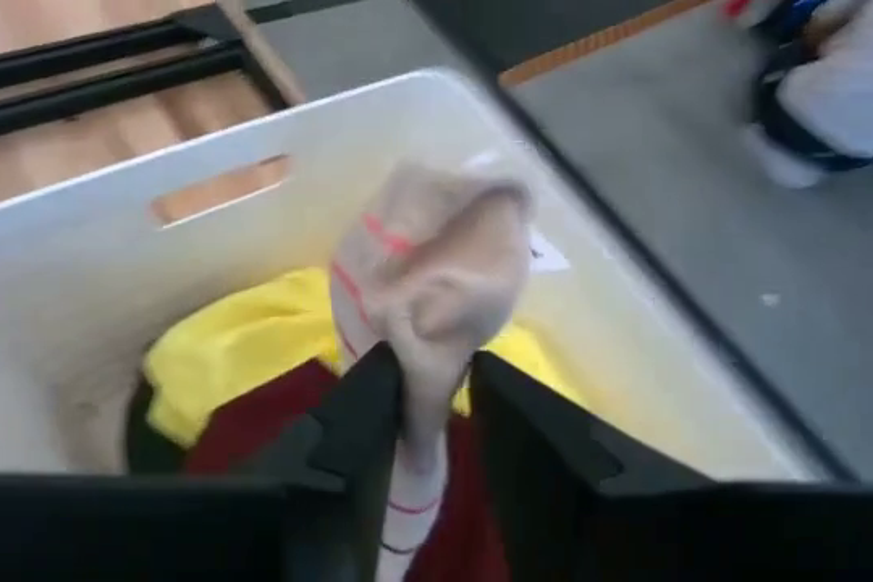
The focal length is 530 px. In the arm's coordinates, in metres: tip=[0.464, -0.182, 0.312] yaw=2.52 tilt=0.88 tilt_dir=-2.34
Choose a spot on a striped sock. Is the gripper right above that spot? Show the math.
Striped sock: pixel (430, 265)
Going straight down, the gripper lands at: (433, 381)
Gap right in the picture ~ -0.003 m
Gap up in the picture ~ 0.018 m
Picture right, in the arm's axes = (cos(yaw), sin(yaw)) = (cos(2.52), sin(2.52)) = (-0.813, 0.582)
Picture up, in the arm's axes = (-sin(yaw), cos(yaw)) = (-0.582, -0.813)
Move = gap right * picture right + gap up * picture up = -0.003 * (-0.813, 0.582) + 0.018 * (-0.582, -0.813) = (-0.008, -0.016) m
Target = tip + move = (0.464, -0.182) + (-0.008, -0.016) = (0.456, -0.198) m
Distance to move = sqrt((-0.008)**2 + (-0.016)**2) = 0.018 m
Lined up (within 0.02 m)? 0.018 < 0.02, so yes
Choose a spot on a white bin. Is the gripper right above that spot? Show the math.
White bin: pixel (12, 277)
Going straight down, the gripper lands at: (433, 381)
Gap right in the picture ~ -0.162 m
Gap up in the picture ~ 0.085 m
Picture right, in the arm's axes = (cos(yaw), sin(yaw)) = (cos(2.52), sin(2.52)) = (-0.813, 0.582)
Picture up, in the arm's axes = (-sin(yaw), cos(yaw)) = (-0.582, -0.813)
Move = gap right * picture right + gap up * picture up = -0.162 * (-0.813, 0.582) + 0.085 * (-0.582, -0.813) = (0.082, -0.163) m
Target = tip + move = (0.464, -0.182) + (0.082, -0.163) = (0.546, -0.345) m
Distance to move = sqrt(0.082**2 + (-0.163)**2) = 0.182 m
Lined up (within 0.02 m)? 0.182 >= 0.02, so no
